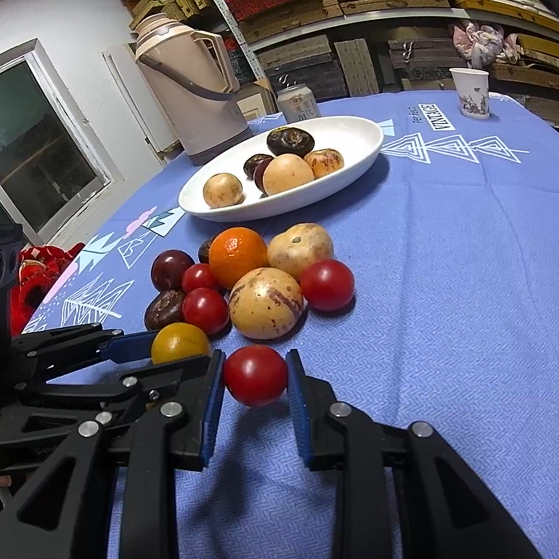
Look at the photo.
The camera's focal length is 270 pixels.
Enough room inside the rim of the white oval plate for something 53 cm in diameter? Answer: no
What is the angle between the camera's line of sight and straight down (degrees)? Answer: 49°
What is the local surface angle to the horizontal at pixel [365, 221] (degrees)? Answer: 0°
